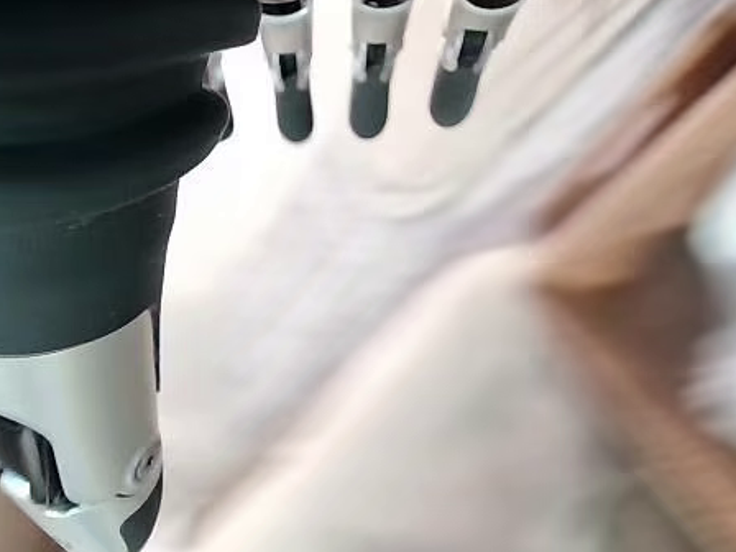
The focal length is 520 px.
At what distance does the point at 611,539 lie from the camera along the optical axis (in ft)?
1.088

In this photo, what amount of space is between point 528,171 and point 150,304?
0.669 m

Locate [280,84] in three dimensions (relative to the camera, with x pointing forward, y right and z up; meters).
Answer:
(0.146, -0.025, 0.056)

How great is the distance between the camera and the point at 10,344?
6.2 cm

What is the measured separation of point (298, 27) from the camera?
126mm

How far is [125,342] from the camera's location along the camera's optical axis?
7.3cm

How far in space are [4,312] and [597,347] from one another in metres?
0.413

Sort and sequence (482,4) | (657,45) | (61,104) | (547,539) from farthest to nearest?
(657,45)
(547,539)
(482,4)
(61,104)

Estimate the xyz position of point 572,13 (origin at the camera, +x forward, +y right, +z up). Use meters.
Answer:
(0.695, 0.259, 0.337)

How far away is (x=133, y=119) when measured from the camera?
57mm

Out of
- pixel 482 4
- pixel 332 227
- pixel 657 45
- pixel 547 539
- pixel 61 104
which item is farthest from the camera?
pixel 332 227

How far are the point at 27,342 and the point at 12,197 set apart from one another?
0.91 inches

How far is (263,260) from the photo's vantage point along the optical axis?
108.7cm

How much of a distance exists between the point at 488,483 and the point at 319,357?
1.866 feet

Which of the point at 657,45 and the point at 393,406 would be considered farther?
the point at 657,45

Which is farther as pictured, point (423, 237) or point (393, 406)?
point (423, 237)

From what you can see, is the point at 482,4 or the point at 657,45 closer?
the point at 482,4

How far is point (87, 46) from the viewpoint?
0.047 m

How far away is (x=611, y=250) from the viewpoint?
0.422 meters

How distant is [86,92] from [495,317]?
382 millimetres

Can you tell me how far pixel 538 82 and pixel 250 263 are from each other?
677 mm

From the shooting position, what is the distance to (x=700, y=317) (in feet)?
1.359

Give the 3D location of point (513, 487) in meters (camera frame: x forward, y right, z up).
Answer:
(0.336, 0.087, -0.129)
